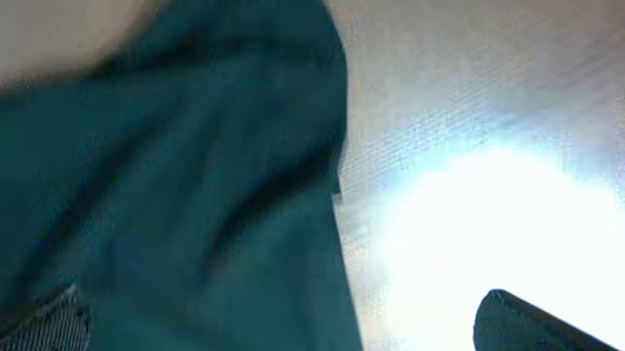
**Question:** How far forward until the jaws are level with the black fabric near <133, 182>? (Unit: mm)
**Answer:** 194mm from the fingertips.

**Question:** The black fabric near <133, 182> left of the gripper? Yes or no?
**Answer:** yes

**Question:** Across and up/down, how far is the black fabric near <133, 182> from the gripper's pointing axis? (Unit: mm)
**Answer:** Move the gripper 107mm left and 73mm down.

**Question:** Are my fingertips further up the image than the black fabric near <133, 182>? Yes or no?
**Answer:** No.

